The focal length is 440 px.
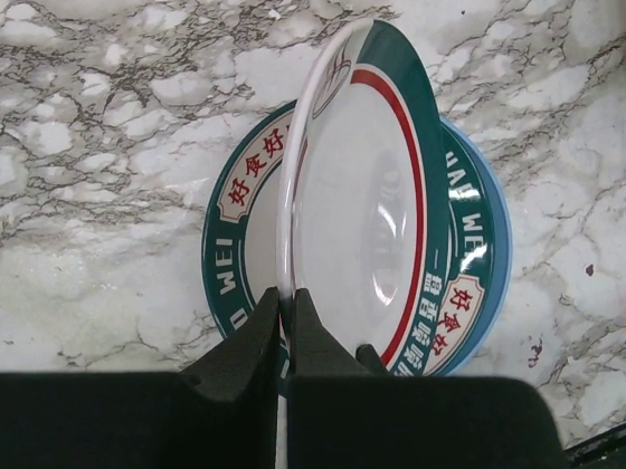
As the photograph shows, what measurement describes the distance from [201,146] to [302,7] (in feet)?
0.401

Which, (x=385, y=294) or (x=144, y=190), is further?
(x=144, y=190)

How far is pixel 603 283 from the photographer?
364mm

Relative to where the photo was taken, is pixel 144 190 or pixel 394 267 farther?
pixel 144 190

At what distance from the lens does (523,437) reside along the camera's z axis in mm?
32

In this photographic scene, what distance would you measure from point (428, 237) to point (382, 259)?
4.1 cm

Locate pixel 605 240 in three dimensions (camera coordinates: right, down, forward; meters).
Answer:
(0.242, 0.005, 0.362)

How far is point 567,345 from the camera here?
1.182 ft

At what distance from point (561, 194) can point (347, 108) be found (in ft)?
0.747

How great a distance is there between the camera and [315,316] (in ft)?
0.378

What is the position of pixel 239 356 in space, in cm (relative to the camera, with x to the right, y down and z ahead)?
(-1.5, 2.5, 8.8)

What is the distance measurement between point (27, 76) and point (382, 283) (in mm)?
263

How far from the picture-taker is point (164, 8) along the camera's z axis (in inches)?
11.62

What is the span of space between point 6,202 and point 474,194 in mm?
312

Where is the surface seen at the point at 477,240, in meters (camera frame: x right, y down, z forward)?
(0.114, 0.004, 0.303)

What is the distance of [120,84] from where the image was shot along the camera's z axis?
0.292 m

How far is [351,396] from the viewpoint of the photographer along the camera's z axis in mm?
33

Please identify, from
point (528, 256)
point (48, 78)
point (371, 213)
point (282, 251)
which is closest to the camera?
point (282, 251)

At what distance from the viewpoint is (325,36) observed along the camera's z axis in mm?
315

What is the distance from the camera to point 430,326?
0.266 metres

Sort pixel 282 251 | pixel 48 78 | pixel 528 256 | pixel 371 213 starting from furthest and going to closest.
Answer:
pixel 528 256 → pixel 48 78 → pixel 371 213 → pixel 282 251

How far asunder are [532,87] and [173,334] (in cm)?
33.0

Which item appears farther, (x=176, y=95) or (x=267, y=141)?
(x=176, y=95)
